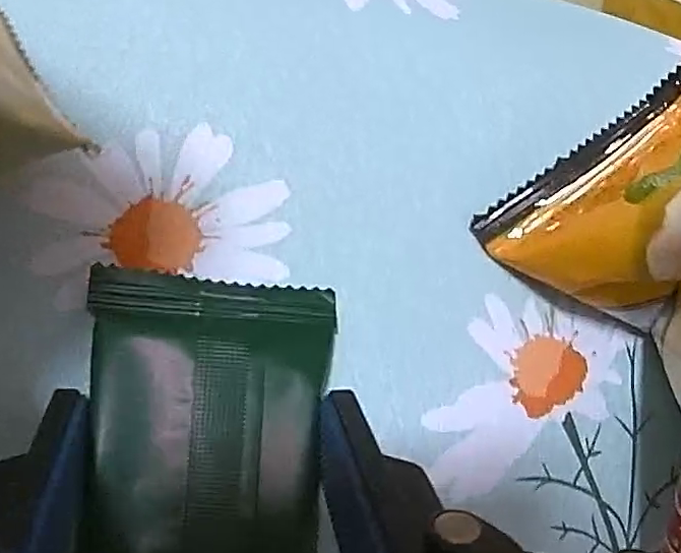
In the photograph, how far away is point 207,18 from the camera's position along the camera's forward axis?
0.17m

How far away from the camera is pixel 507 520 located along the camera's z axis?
0.13 meters

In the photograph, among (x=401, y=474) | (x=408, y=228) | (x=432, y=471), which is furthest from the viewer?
(x=408, y=228)

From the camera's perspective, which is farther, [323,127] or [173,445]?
[323,127]

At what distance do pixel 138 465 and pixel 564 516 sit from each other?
96 mm

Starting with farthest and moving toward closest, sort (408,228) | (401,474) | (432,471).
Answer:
(408,228) → (432,471) → (401,474)

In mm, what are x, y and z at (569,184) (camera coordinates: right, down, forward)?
(58, -22, 148)

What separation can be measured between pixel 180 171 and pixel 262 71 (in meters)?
0.04

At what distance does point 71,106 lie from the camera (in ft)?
0.49

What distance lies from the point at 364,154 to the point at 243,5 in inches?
2.48

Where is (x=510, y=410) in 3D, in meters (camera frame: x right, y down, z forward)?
(0.040, 0.030, 0.139)

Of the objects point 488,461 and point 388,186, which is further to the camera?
point 388,186

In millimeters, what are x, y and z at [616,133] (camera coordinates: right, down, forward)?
(73, -35, 148)

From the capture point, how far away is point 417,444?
132 mm

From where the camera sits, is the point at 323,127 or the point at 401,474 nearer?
the point at 401,474

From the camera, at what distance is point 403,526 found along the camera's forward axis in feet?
0.27

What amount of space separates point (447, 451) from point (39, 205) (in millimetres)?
111

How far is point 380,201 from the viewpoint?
15.4 cm

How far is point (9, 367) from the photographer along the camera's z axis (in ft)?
0.40

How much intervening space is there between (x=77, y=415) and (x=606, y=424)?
0.12 meters

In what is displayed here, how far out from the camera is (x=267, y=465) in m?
0.12

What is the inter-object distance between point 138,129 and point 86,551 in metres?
0.10

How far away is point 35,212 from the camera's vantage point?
0.445 ft
